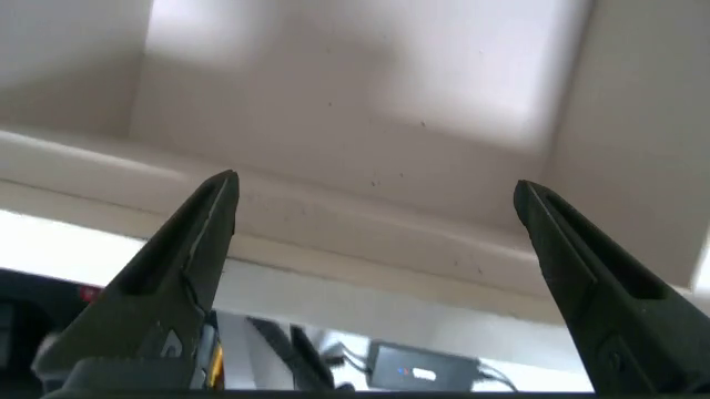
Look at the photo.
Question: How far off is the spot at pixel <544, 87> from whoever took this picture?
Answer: around 10.6 inches

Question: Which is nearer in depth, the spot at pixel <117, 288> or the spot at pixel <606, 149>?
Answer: the spot at pixel <117, 288>

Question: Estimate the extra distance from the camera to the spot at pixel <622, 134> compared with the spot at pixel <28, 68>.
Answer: around 1.8 inches

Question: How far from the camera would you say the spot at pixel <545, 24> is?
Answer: around 10.4 inches

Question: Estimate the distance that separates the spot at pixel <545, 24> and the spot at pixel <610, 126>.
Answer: around 3.8 inches

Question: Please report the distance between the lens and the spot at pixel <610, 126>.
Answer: around 8.7 inches

